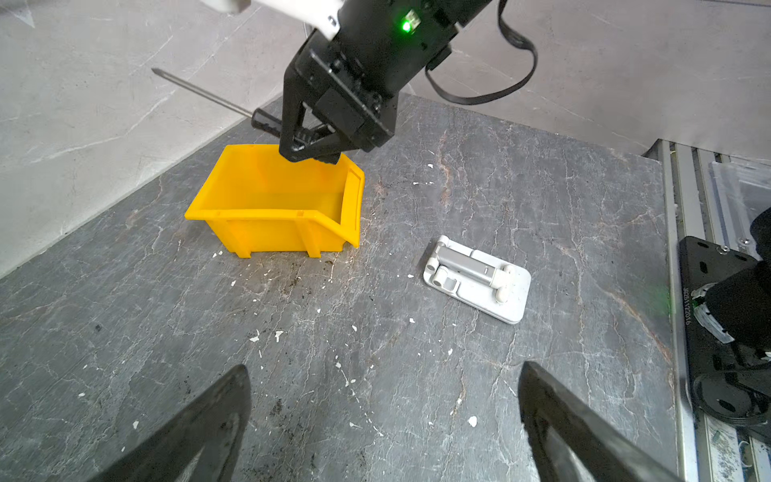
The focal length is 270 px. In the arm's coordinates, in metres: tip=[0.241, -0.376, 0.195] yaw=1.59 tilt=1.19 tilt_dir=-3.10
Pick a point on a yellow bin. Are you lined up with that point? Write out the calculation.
Yellow bin: at (282, 221)
Going straight down, the gripper lands at: (395, 443)
Offset right in the image ≈ -0.115 m
Offset up in the image ≈ 0.176 m
Image right, in the arm's axes = (cos(yaw), sin(yaw)) = (cos(1.59), sin(1.59)) = (-0.019, 1.000)
Image up, in the arm's axes = (-sin(yaw), cos(yaw)) = (-1.000, -0.019)
Move = offset right × image right + offset up × image up = -0.115 × (-0.019, 1.000) + 0.176 × (-1.000, -0.019) = (-0.174, -0.118) m
Goal = tip + move = (0.241, -0.376) + (-0.174, -0.118) = (0.067, -0.494) m
Length of the move = √((-0.174)² + (-0.118)²) = 0.210 m
Lined up (within 0.02 m)? 0.210 ≥ 0.02, so no
